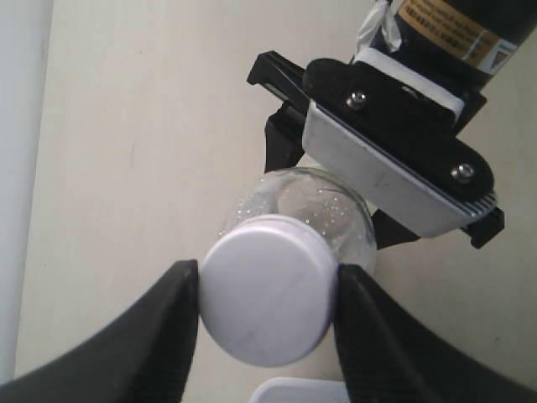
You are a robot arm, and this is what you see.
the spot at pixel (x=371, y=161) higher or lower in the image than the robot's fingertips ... higher
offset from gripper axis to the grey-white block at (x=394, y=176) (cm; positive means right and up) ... [5, 2]
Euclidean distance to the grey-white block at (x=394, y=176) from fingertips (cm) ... 7
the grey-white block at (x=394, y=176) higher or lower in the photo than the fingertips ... higher
